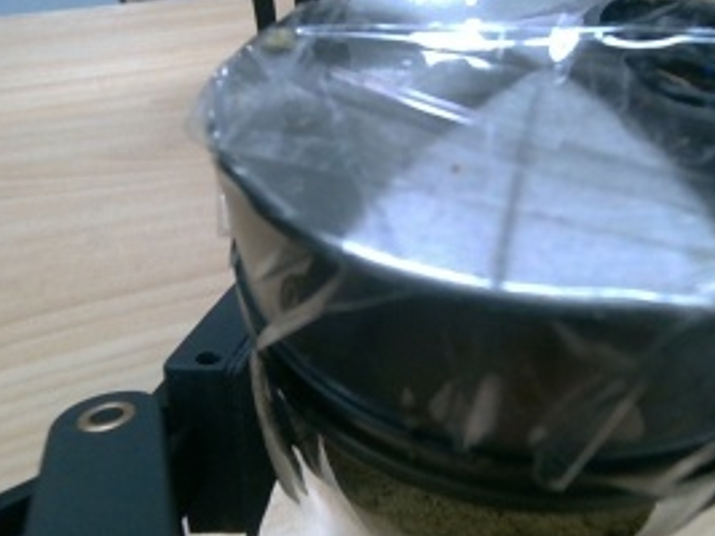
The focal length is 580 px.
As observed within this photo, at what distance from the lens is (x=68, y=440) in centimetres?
6.7

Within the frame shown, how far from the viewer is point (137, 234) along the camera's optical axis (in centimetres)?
24.5

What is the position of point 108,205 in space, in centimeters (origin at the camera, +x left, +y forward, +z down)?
(10.6, 26.2, -2.7)

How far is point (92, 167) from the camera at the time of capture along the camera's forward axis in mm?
284

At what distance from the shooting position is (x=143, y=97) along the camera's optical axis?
335 millimetres

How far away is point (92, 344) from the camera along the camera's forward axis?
0.668ft

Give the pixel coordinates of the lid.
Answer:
(552,191)

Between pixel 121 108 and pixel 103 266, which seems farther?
pixel 121 108

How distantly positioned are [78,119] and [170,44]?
0.327ft

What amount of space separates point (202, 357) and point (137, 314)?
145 millimetres

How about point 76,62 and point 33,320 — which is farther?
point 76,62

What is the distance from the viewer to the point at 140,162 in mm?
285

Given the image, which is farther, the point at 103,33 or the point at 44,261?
the point at 103,33

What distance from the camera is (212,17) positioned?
42.1cm

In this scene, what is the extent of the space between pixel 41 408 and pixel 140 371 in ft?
0.09

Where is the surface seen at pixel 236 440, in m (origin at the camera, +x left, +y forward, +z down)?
(0.015, 0.077, 0.022)

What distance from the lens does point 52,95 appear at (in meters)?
0.34

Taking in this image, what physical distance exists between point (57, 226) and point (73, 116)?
0.10 metres
